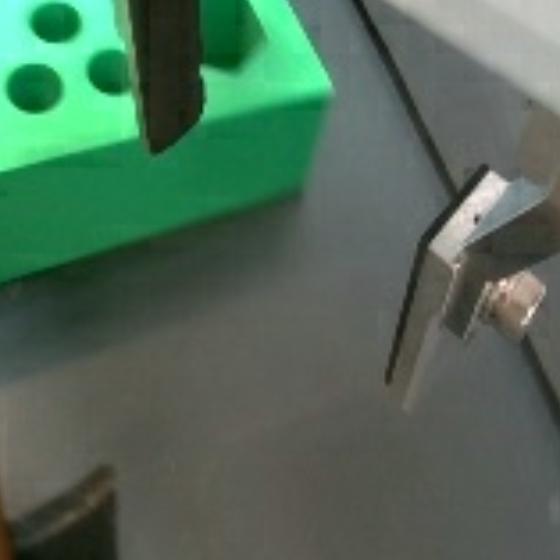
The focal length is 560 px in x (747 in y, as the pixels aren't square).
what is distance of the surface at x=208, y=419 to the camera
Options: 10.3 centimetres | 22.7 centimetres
22.7 centimetres

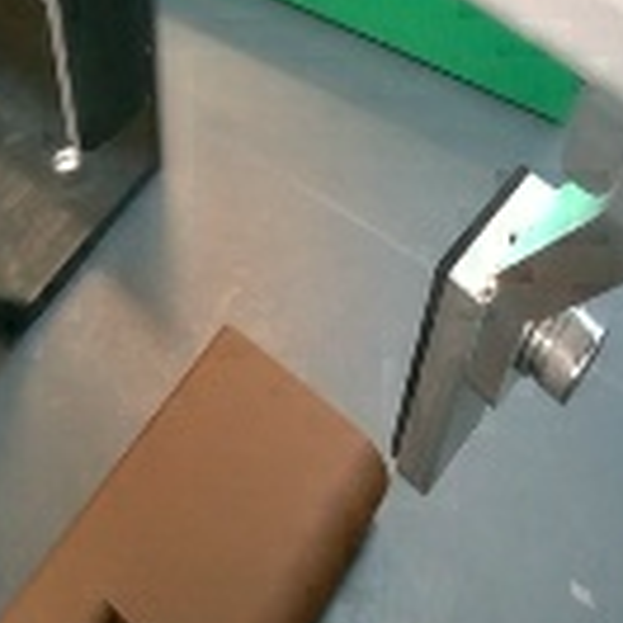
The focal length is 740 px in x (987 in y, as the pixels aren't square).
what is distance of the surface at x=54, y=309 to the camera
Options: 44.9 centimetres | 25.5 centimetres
25.5 centimetres

